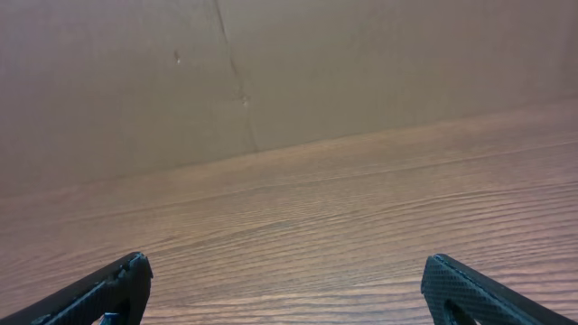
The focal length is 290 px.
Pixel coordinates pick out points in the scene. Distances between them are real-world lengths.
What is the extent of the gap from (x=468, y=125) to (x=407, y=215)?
30.4cm

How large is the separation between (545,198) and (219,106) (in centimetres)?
54.6

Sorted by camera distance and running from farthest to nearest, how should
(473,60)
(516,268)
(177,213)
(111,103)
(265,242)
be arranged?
(111,103) > (473,60) > (177,213) > (265,242) > (516,268)

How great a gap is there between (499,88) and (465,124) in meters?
0.103

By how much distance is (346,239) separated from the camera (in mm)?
360

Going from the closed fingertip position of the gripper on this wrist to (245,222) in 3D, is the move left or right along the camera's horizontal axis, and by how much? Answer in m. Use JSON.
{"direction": "left", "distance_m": 0.061}

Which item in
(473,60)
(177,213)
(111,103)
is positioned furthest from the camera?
(111,103)

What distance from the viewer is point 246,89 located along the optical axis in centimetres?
59.2

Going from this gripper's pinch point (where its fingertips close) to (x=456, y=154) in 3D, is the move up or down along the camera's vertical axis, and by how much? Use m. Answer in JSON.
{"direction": "up", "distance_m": 0.046}

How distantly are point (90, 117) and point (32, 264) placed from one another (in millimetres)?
310

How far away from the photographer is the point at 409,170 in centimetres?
46.8

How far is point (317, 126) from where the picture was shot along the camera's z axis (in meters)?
0.623

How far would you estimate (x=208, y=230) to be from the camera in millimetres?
434

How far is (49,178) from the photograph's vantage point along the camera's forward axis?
693 millimetres

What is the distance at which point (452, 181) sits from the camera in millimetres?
421

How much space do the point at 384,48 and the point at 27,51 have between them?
0.686 metres

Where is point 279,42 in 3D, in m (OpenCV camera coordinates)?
(-0.013, -0.223, 0.551)

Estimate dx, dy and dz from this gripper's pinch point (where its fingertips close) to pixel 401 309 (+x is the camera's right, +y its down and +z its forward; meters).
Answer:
(0.105, 0.100, 0.171)

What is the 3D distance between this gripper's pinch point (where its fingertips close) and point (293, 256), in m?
0.269

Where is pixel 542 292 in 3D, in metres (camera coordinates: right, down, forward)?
(0.224, 0.114, 0.254)

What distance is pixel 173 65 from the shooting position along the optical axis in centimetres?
57.3

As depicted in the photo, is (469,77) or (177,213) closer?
(177,213)

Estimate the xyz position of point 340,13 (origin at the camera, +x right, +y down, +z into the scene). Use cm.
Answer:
(9.8, -26.8, 52.6)

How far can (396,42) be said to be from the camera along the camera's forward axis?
0.545 m

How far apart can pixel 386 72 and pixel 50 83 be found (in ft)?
2.224

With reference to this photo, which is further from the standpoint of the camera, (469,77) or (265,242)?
(469,77)

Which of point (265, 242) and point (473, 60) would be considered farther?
point (473, 60)
